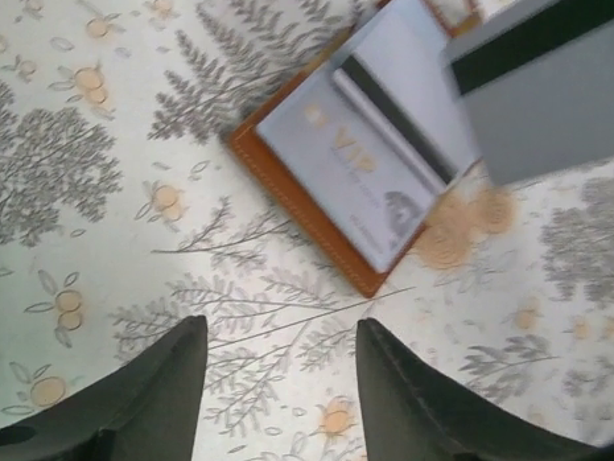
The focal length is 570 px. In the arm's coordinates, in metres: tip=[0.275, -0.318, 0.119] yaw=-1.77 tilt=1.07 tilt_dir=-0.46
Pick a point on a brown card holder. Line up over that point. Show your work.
Brown card holder: pixel (251, 149)
Where the gripper would land: (177, 328)
Offset right in the image ~ 0.029 m
Offset up in the image ~ 0.082 m
Image right, in the arm's axes = (cos(yaw), sin(yaw)) = (cos(-1.77), sin(-1.77)) = (-0.198, -0.980)
Image up, in the arm's axes = (-sin(yaw), cos(yaw)) = (0.980, -0.198)
Move = offset right * image right + offset up * image up = 0.029 * (-0.198, -0.980) + 0.082 * (0.980, -0.198) = (0.075, -0.045) m
New position = tip + move = (0.275, -0.318) + (0.075, -0.045) = (0.350, -0.363) m
Length of the move = sqrt(0.075**2 + (-0.045)**2) = 0.087 m
Lined up before moving (within 0.02 m)? 0.087 >= 0.02, so no
